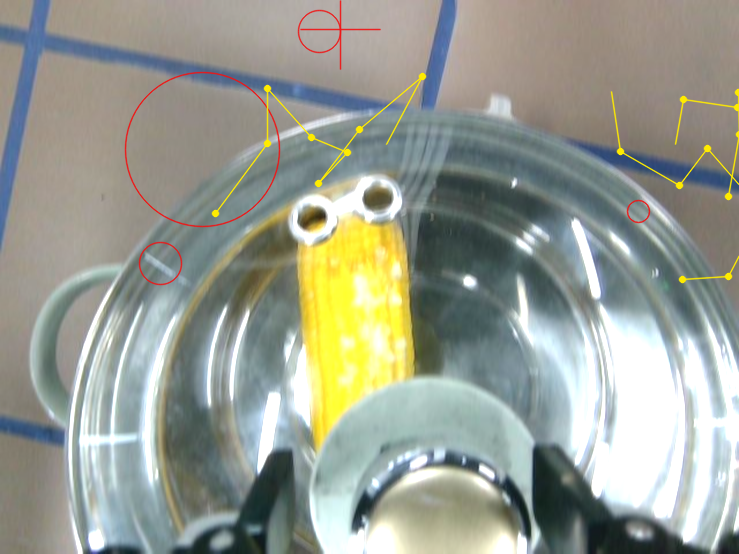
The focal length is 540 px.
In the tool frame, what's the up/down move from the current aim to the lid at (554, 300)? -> up by 3.5 cm
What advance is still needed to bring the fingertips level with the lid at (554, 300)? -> roughly 10.6 cm
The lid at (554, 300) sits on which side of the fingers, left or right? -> right
